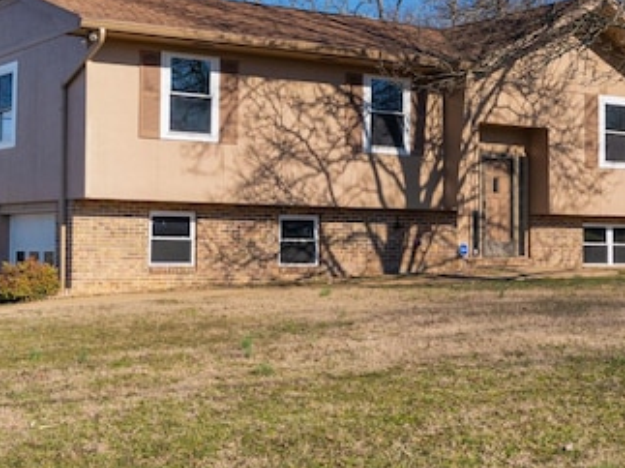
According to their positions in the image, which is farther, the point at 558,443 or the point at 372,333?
the point at 372,333

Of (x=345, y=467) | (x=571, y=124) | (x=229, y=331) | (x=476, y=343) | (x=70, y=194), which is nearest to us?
(x=345, y=467)

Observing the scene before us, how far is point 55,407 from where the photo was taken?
7.85 m

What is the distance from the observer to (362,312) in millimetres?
12270

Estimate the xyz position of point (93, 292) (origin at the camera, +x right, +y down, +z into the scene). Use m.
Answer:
(-3.36, 0.90, 16.83)

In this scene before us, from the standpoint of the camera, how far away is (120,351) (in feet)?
33.5

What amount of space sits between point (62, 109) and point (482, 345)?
9.81m

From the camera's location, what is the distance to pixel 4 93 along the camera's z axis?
753 inches

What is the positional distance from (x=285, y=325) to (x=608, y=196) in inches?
475

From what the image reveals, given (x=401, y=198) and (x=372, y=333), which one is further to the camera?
(x=401, y=198)

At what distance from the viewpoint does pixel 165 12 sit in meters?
17.5

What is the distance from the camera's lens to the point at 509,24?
19627 mm

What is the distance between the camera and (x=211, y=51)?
17.1m

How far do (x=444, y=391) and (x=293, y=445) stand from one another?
1483 mm

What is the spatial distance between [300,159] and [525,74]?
3.96m

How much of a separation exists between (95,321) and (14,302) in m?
4.12

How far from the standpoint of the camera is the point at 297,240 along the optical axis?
1876 centimetres

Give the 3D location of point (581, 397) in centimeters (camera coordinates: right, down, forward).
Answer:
(172, 104, 703)

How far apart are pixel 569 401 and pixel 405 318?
15.0 ft

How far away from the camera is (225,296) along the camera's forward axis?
1505 cm

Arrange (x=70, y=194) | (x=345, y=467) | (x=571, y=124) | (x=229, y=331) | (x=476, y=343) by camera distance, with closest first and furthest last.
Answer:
(x=345, y=467), (x=476, y=343), (x=229, y=331), (x=70, y=194), (x=571, y=124)

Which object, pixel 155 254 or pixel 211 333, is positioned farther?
pixel 155 254

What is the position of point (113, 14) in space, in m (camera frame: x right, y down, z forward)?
(-3.02, -3.33, 16.38)
